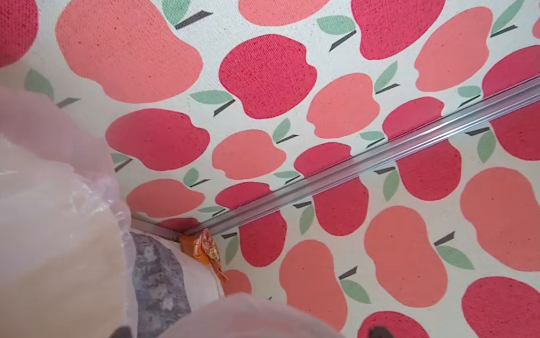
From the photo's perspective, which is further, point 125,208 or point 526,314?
point 526,314

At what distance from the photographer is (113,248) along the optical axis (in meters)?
0.290

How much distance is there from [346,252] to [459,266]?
0.213m

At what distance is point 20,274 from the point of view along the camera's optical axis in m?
0.295

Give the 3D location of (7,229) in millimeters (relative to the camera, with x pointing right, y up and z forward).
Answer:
(-202, -43, 270)

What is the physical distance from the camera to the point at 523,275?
680 mm

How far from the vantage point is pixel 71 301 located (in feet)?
0.922

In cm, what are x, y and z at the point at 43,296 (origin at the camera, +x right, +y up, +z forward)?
(-18.3, -9.5, 28.9)

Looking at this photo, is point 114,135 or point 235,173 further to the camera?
point 235,173

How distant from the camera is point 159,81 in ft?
1.533

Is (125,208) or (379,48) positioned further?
(379,48)

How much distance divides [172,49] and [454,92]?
56.8cm

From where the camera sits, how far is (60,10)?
340 millimetres

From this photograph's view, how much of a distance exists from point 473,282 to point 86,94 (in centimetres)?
72.1

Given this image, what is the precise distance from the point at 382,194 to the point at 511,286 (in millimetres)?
266

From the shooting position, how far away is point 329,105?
2.124ft

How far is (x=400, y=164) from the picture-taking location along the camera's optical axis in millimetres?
820

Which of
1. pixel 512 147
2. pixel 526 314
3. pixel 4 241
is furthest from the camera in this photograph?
pixel 512 147

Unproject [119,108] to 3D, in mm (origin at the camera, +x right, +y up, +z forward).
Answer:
(-211, 79, 486)

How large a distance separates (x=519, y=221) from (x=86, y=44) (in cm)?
77.2

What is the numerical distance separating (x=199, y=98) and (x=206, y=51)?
0.088m

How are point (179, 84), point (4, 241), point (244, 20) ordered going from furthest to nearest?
point (179, 84) → point (244, 20) → point (4, 241)

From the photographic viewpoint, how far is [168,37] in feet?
1.356
